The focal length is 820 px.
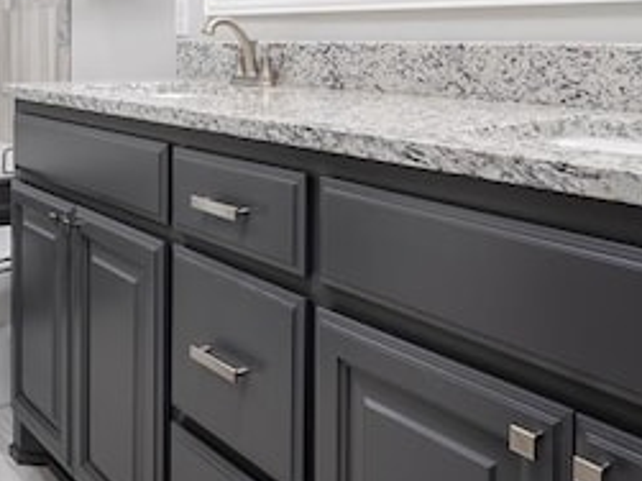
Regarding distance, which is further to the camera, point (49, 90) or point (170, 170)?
point (49, 90)

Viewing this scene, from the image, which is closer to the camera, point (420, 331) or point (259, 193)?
point (420, 331)

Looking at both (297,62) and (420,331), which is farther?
(297,62)

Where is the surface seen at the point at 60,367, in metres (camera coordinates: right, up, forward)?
(-0.56, -0.26, 1.74)

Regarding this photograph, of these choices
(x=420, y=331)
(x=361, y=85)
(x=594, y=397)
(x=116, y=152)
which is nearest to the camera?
(x=594, y=397)

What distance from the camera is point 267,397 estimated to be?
119 cm

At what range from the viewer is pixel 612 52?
132cm

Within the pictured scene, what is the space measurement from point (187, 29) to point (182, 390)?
1.24m

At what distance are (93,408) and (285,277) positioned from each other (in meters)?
0.69

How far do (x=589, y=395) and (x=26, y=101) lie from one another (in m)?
1.44

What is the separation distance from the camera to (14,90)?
1.81 m

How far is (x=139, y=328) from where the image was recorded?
1.45 m

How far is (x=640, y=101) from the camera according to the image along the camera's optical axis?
1293mm

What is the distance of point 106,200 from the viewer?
1534 mm

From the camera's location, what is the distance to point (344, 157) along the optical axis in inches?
40.8

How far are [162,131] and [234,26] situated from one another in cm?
62

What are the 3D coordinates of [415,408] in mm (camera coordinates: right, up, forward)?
(104, -187, 990)

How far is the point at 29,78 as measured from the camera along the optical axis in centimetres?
323

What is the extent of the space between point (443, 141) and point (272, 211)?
0.31 m

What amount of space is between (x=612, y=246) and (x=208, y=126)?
2.13ft

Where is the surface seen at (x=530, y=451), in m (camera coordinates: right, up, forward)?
(0.20, -0.20, 0.86)

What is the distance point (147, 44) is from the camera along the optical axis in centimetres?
249

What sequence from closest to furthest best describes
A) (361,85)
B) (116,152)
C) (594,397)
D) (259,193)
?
(594,397) < (259,193) < (116,152) < (361,85)
